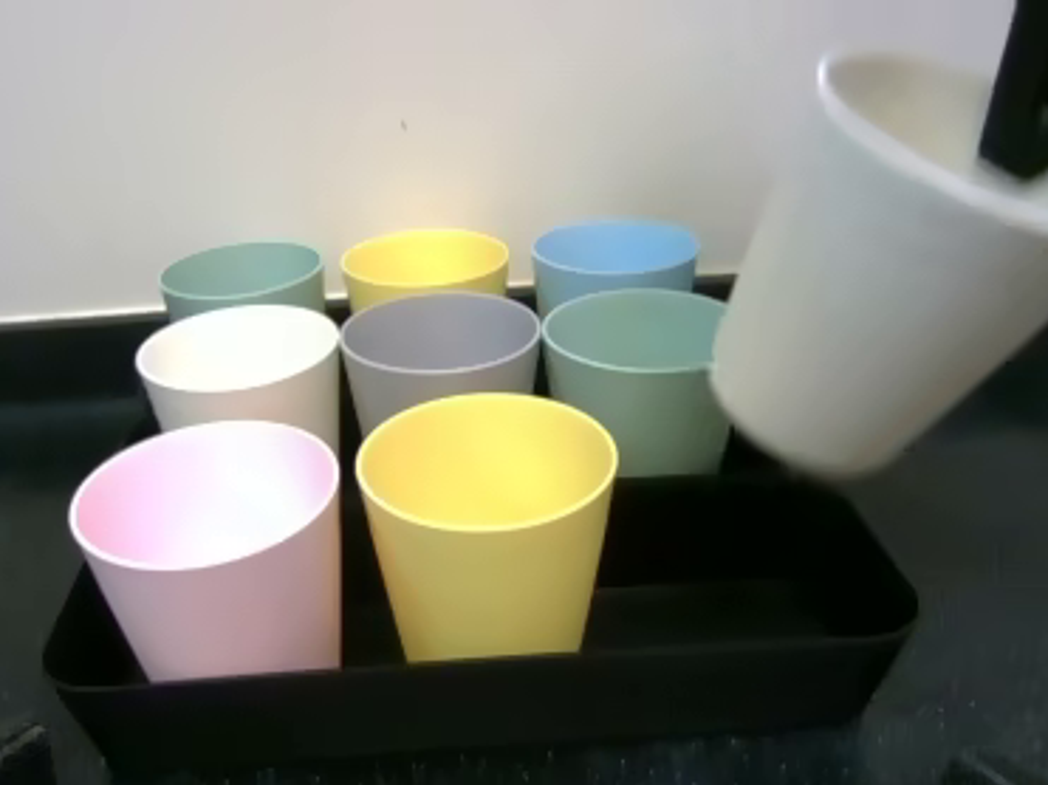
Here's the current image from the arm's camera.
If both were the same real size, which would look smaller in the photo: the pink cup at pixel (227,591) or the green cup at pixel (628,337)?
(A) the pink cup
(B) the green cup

B

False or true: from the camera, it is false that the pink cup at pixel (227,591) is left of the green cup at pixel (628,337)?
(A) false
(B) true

A

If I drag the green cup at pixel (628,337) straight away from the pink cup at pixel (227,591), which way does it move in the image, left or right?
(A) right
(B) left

A

